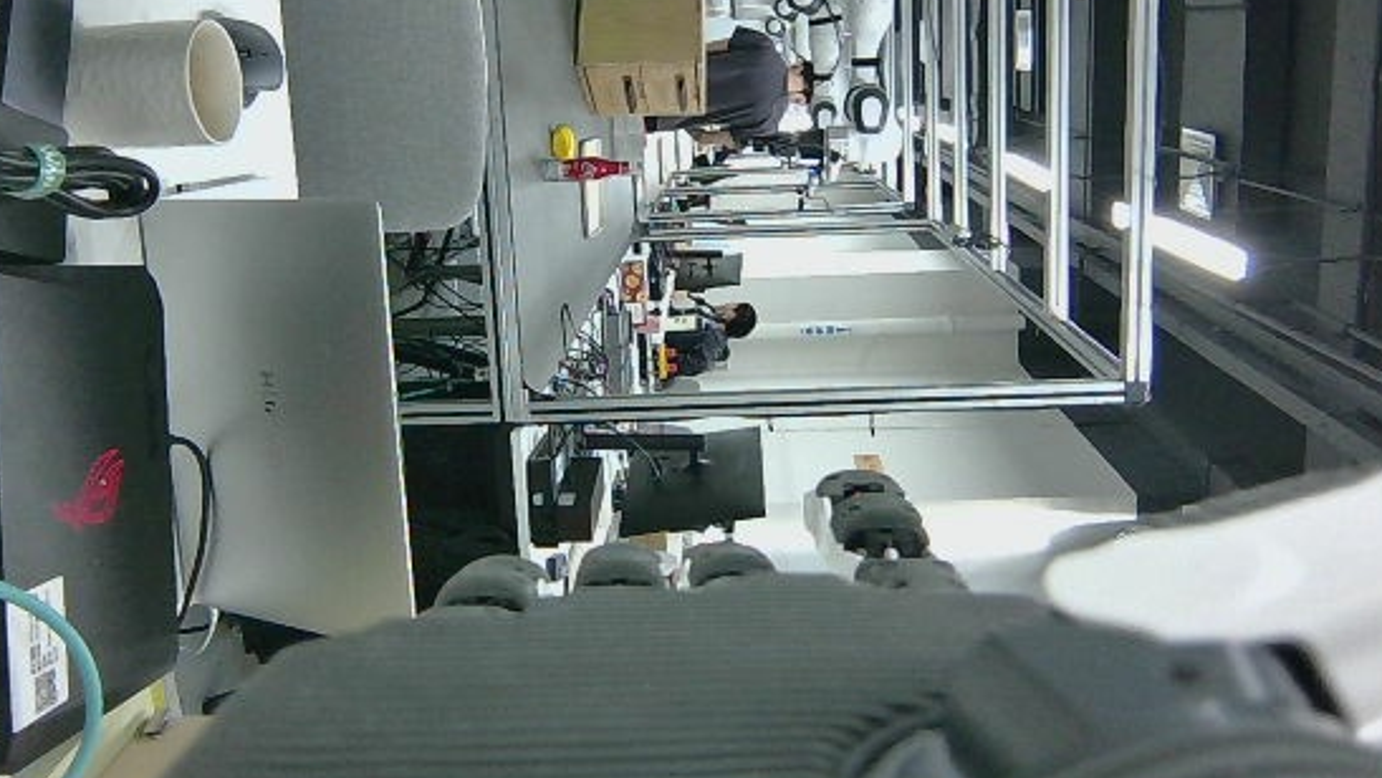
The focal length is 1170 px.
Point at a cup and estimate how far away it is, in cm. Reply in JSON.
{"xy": [152, 82], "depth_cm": 76.5}
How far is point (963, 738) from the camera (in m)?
0.08
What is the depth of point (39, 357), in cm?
68.4
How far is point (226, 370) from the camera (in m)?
0.87
